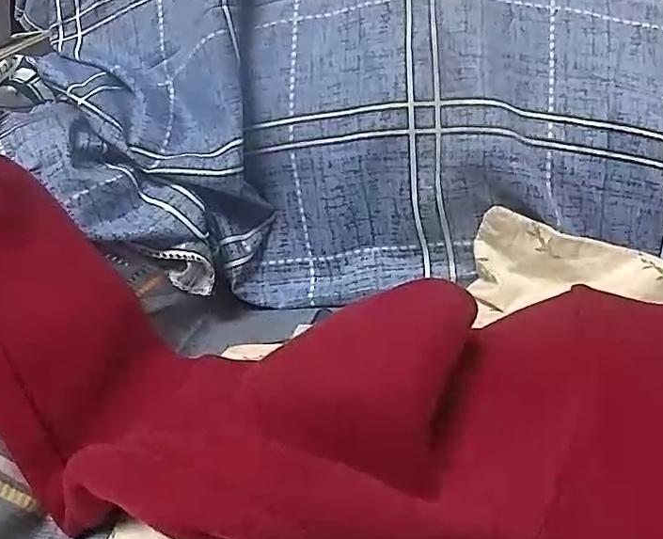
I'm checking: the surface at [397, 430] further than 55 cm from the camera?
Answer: no
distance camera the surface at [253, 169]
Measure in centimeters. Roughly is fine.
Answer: 47 cm
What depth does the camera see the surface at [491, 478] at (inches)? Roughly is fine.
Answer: 9 in
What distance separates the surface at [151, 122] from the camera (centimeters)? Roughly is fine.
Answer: 46 cm
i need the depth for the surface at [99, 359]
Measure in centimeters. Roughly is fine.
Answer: 31 cm
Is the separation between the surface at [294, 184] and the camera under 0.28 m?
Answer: no
